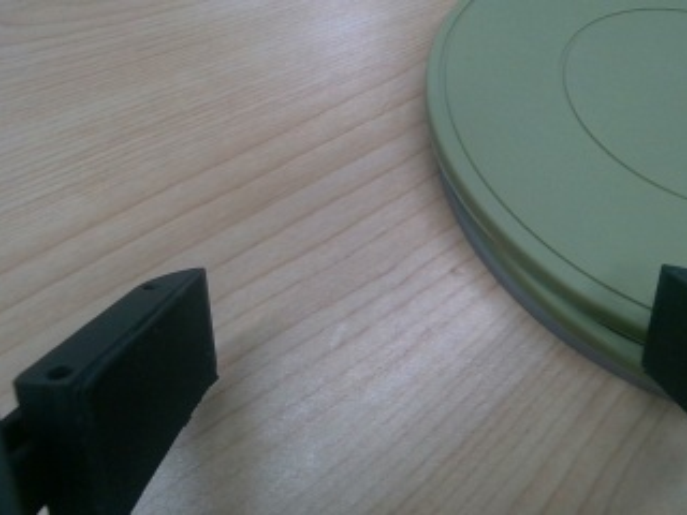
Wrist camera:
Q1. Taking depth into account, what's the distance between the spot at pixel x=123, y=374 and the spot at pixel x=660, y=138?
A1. 127 mm

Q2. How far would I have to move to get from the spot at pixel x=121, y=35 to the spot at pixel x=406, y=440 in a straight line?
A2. 163 mm

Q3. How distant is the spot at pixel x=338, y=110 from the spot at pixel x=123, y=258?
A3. 76 mm

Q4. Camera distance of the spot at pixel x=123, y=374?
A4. 63 mm

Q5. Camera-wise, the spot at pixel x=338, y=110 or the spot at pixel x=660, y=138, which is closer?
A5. The spot at pixel x=660, y=138

